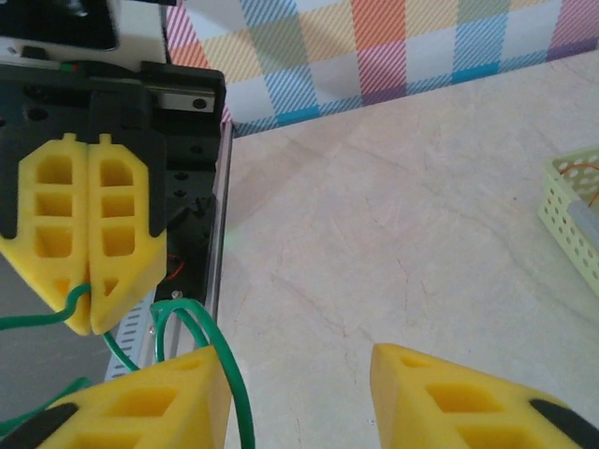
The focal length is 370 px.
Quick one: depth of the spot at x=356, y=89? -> About 0.708 m.
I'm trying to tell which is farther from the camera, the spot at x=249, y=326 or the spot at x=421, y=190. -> The spot at x=421, y=190 is the more distant one.
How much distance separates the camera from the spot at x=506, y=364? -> 0.342 m from the camera.
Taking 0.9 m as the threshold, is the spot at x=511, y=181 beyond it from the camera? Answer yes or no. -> no
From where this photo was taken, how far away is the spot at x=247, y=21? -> Depth: 0.606 m.
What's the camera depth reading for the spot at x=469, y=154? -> About 0.527 m.
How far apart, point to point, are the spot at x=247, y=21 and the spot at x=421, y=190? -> Close to 0.397 m.
